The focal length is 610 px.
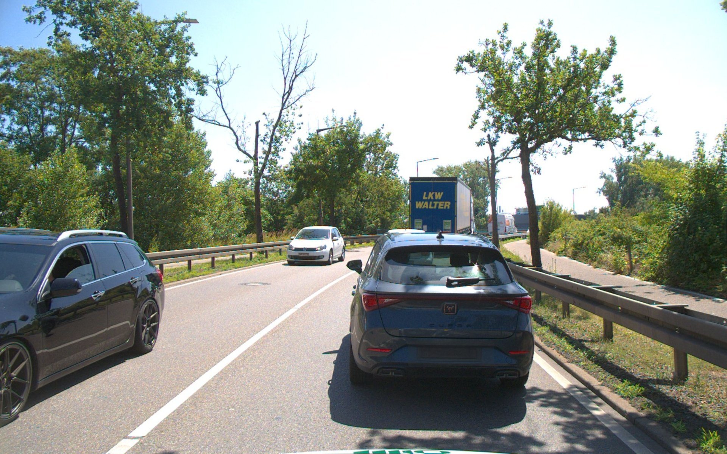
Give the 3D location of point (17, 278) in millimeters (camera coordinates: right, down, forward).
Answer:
(-3905, 584, 6779)

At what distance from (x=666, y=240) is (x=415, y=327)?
11458 mm

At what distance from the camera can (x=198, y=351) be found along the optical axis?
7425 millimetres

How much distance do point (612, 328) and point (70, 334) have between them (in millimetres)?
6271

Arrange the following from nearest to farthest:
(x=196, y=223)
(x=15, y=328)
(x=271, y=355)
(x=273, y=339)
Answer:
(x=15, y=328) → (x=271, y=355) → (x=273, y=339) → (x=196, y=223)

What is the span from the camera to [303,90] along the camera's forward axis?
92.9 ft

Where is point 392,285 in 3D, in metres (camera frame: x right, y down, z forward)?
(0.20, 0.50, 5.15)

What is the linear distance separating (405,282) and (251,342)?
3617mm

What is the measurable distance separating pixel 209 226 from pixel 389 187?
2590 cm

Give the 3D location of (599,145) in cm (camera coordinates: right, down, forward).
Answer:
(593, -191, 1577)

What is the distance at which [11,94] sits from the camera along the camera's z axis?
126 feet

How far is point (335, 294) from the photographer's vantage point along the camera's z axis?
13946 millimetres

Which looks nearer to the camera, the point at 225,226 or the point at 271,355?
the point at 271,355

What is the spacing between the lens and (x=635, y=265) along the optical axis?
1732 centimetres

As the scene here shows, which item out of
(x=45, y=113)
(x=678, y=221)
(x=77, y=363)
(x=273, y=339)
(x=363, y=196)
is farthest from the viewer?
(x=363, y=196)

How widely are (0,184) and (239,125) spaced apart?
38.6 ft

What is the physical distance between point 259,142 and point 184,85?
34.2 ft

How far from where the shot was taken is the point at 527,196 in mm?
15330

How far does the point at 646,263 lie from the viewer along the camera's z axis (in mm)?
16101

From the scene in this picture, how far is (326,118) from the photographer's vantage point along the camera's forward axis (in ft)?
133

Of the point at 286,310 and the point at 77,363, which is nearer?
the point at 77,363

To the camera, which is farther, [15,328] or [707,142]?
[707,142]

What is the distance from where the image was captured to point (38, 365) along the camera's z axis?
5.03 m
